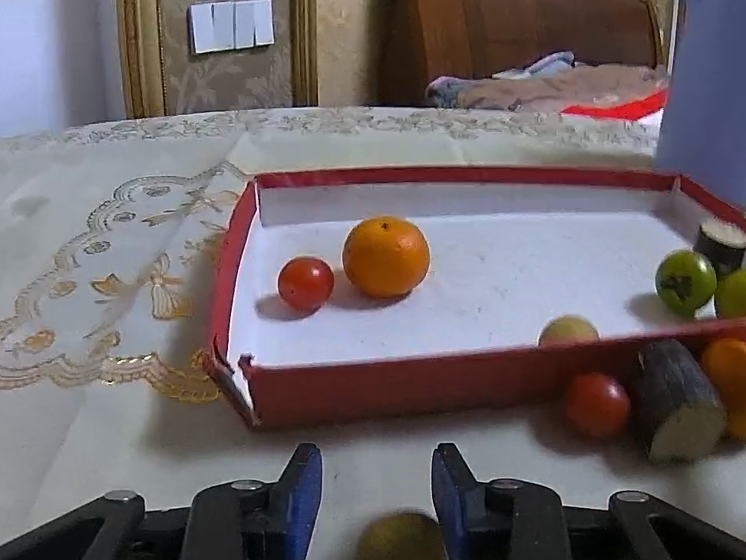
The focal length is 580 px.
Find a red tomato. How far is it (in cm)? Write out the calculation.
Position in the image: (306, 278)
Edge pixels: (280, 270), (330, 295)
Size in the image = √((330 − 280)² + (295 − 270)²) = 56 px
Real size ≈ 2.6 cm
Distance from the camera = focal length × real size ÷ size in the image = 580 × 2.6 ÷ 56 = 26.9 cm
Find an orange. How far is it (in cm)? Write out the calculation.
Position in the image: (383, 250)
Edge pixels: (342, 257), (429, 257)
Size in the image = 429 − 342 = 87 px
Real size ≈ 4.2 cm
Distance from the camera = focal length × real size ÷ size in the image = 580 × 4.2 ÷ 87 = 28.0 cm
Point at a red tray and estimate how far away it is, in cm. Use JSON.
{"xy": [528, 247], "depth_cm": 34.1}
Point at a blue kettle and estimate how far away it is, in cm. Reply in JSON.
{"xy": [737, 129], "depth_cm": 41.5}
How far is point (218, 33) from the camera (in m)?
0.902
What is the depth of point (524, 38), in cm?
147.6
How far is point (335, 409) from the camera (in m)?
0.204
